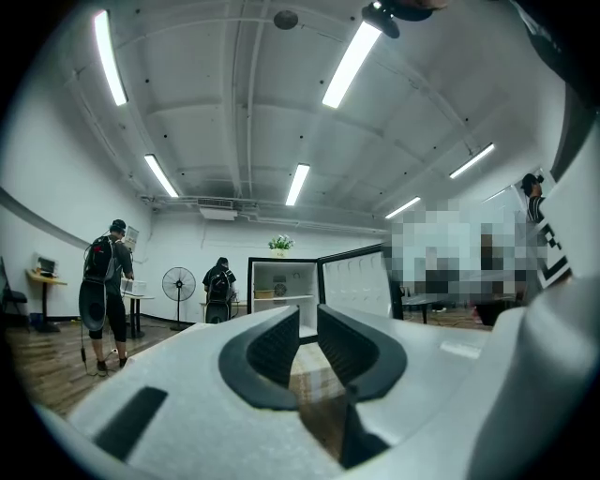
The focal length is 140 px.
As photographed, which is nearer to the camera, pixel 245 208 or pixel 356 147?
pixel 356 147

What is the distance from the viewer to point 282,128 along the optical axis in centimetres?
215.7

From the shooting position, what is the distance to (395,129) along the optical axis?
6.911 feet

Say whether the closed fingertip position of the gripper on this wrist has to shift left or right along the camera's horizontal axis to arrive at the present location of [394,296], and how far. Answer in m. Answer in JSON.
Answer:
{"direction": "right", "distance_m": 0.376}

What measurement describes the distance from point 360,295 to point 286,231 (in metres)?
3.693

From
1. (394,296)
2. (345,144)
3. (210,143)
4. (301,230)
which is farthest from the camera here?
(301,230)

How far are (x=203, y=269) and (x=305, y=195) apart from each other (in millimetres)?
3523

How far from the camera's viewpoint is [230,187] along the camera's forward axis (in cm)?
334.3

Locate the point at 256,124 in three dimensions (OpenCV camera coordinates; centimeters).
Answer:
(-79.9, -199.8, 199.4)

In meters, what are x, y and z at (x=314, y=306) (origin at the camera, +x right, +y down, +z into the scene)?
(0.073, 0.408, 0.808)

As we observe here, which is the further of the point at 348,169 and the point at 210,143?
the point at 348,169

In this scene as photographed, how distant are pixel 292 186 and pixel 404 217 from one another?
4.181 metres

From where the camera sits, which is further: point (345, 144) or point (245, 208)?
point (245, 208)

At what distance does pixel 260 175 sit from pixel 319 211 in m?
2.061

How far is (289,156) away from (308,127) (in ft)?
2.441

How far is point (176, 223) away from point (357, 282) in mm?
4901

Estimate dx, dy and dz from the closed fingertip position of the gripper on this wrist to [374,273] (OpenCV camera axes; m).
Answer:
(0.323, 0.104, 0.489)

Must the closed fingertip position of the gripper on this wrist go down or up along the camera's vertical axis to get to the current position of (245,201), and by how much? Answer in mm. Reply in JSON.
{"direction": "up", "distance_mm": 975}

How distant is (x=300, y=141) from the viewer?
8.013 ft

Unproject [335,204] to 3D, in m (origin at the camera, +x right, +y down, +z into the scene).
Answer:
(1.095, -1.145, 4.592)

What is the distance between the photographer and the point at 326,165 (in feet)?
10.094

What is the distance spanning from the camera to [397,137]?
2262 millimetres

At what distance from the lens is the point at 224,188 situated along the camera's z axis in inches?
131.23

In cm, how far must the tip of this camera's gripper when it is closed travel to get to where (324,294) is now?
68.8

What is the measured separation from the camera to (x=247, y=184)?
10.744 feet

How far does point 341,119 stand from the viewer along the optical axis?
202.1 centimetres

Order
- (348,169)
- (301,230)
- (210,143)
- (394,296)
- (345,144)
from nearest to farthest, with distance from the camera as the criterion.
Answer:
(394,296), (210,143), (345,144), (348,169), (301,230)
